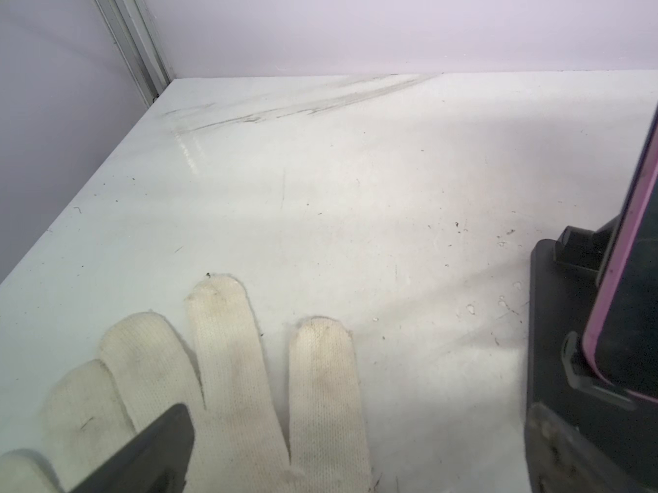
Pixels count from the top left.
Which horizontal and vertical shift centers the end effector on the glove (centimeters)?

4.3cm left, then 5.3cm down.

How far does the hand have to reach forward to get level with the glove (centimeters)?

1.1cm.

